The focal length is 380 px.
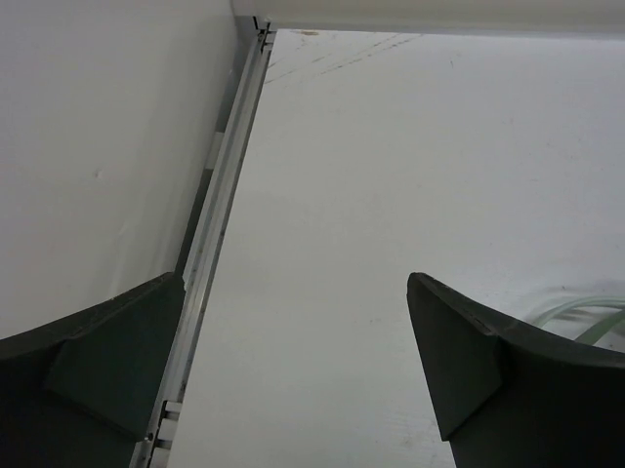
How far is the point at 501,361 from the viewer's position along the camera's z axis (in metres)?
0.081

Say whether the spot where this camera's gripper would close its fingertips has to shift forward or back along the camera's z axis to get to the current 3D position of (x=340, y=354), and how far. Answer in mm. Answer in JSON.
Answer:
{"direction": "forward", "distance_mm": 281}

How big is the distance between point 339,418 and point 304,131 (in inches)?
15.25

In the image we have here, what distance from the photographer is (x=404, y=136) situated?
0.544 m

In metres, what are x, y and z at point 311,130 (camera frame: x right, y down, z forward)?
(-0.006, -0.161, 0.563)

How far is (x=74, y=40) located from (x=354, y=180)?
1.112 ft

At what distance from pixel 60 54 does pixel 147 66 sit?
0.137m

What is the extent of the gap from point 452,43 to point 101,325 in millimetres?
680

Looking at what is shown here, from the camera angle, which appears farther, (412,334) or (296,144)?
(296,144)

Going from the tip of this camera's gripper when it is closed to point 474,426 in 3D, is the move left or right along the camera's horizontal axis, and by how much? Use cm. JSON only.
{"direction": "right", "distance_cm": 4.5}

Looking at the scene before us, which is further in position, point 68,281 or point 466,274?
point 466,274

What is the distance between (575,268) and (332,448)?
1.140 feet

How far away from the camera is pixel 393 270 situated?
0.465 meters

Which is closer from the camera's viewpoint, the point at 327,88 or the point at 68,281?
the point at 68,281

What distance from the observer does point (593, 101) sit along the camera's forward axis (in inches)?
21.40

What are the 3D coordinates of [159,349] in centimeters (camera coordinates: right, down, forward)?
(-5.3, 3.8, 13.0)

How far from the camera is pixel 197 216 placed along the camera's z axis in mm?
563

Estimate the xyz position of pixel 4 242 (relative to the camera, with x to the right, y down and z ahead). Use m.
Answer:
(-0.221, 0.002, 0.269)

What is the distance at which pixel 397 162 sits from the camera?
528 mm

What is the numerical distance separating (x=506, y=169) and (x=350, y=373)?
13.34 inches

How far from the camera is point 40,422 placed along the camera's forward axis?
7.1cm

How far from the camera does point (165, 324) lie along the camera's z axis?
135 millimetres

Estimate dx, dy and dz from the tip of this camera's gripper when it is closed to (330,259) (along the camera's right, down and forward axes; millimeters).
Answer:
(25, 9, 328)

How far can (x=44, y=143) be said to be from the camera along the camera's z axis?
0.297 m

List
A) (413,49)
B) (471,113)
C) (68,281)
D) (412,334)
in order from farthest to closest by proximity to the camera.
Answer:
(413,49)
(471,113)
(412,334)
(68,281)

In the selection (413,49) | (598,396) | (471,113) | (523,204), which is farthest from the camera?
(413,49)

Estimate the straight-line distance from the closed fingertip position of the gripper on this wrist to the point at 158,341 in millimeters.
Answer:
55
